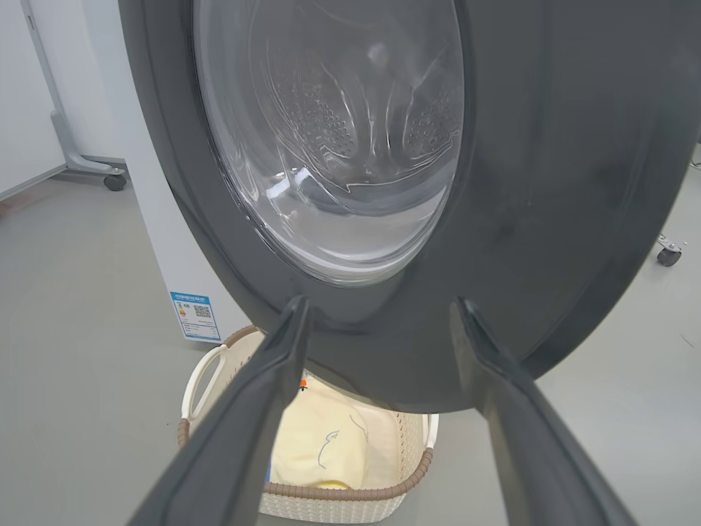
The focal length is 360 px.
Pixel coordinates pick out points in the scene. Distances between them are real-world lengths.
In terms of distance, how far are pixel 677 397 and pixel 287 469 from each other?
69.7cm

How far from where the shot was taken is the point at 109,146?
1.175 metres

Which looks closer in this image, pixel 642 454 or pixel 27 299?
pixel 642 454

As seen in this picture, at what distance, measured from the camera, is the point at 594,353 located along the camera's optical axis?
68.5 cm

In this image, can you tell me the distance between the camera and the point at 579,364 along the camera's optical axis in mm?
662

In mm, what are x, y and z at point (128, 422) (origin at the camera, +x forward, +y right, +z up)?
(560, -332, -239)

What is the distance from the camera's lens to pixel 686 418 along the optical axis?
0.567 meters

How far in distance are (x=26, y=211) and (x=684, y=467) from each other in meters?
1.626

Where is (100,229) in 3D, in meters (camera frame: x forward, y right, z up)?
(1.005, -0.673, 0.092)

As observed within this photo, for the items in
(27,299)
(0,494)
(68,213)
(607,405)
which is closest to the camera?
(0,494)

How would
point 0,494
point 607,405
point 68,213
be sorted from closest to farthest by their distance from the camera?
point 0,494 → point 607,405 → point 68,213

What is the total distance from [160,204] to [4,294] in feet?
1.879

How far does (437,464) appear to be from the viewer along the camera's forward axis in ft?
1.683

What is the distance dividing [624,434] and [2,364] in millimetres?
1054

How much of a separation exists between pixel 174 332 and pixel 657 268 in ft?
4.025

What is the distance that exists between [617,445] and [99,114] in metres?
1.517

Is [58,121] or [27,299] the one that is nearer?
[27,299]

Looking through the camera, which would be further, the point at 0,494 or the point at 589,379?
the point at 589,379

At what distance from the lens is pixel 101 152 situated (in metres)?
1.191

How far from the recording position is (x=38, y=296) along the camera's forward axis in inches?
30.72

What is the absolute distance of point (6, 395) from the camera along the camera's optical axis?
59.3cm

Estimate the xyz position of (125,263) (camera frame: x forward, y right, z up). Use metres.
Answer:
(0.883, -0.530, -0.001)

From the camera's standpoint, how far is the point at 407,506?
1.541 ft
